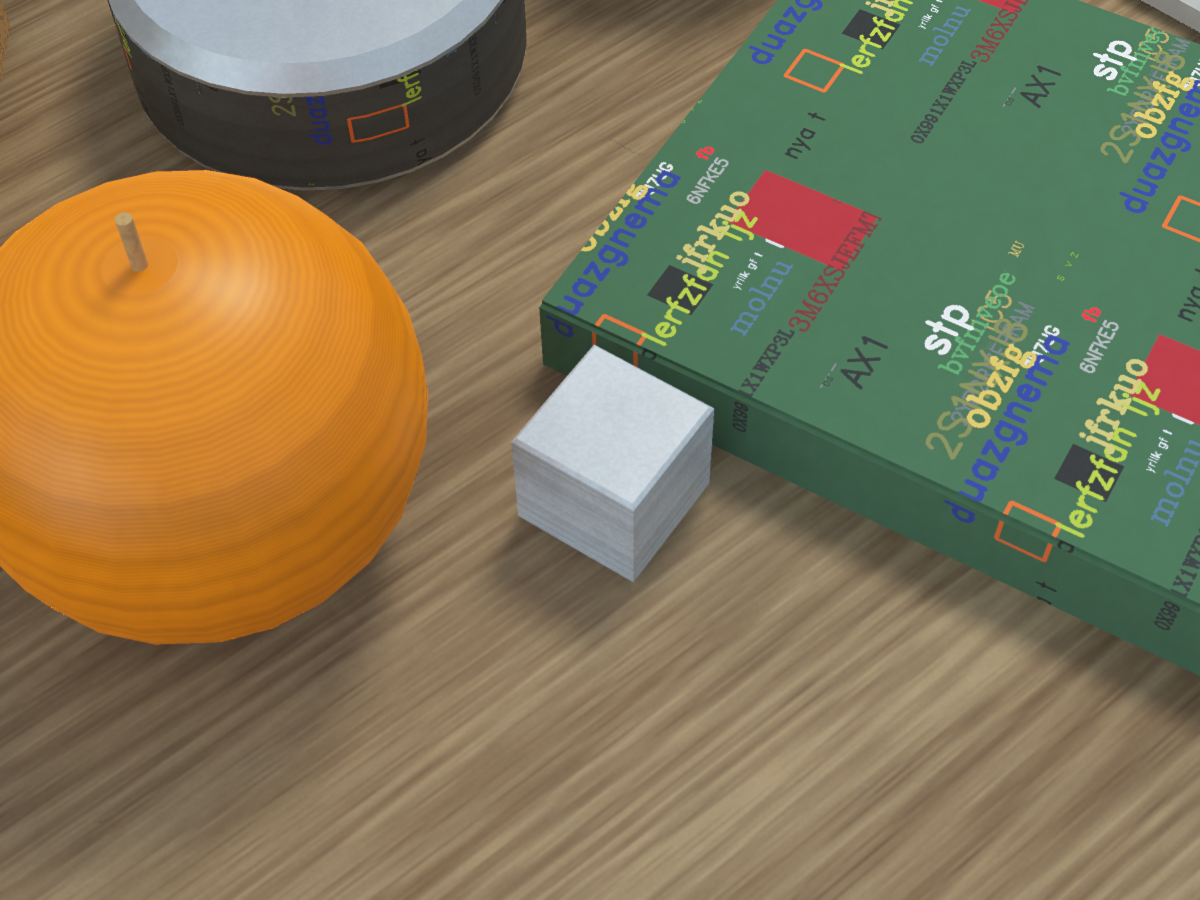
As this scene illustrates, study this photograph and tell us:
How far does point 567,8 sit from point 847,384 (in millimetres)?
130

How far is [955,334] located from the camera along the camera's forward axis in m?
0.319

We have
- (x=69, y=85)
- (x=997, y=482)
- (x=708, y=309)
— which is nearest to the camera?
(x=997, y=482)

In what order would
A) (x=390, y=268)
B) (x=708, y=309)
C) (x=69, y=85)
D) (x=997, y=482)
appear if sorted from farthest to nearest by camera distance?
(x=69, y=85)
(x=390, y=268)
(x=708, y=309)
(x=997, y=482)

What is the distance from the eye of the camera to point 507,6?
357mm

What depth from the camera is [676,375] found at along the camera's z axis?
31.8 cm

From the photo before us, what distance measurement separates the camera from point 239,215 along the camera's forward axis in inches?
10.66

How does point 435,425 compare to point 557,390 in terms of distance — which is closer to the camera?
point 557,390

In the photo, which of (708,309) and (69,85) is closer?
(708,309)

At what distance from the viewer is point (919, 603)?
0.310 meters

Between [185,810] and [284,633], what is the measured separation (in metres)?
0.035

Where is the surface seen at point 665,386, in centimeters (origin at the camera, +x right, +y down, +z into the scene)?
(1.1, -1.1, 30.6)

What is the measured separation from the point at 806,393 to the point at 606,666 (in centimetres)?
5.9

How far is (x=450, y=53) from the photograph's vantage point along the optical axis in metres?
0.346

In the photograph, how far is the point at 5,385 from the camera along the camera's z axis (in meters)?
0.258

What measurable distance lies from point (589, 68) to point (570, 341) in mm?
85

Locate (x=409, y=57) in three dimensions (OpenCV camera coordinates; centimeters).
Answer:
(-3.7, -7.6, 34.2)

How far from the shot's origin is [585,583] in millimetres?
313

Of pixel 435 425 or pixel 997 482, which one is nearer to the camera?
pixel 997 482

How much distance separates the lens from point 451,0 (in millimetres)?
347

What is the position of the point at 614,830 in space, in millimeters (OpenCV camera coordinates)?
(2, 61, 287)

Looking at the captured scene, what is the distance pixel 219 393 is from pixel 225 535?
0.021m

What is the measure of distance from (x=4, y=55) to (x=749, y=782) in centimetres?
23.1
